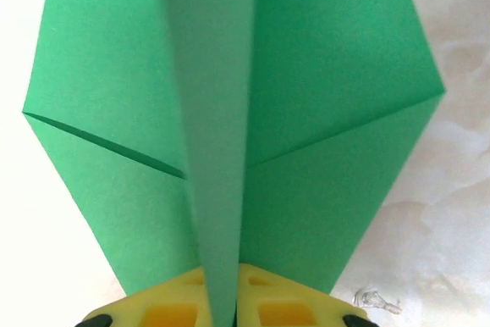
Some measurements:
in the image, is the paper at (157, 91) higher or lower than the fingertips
higher
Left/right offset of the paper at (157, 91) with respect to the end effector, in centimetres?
1.7 centimetres left
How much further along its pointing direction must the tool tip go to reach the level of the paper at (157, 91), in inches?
0.4 inches
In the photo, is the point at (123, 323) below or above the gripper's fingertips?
below
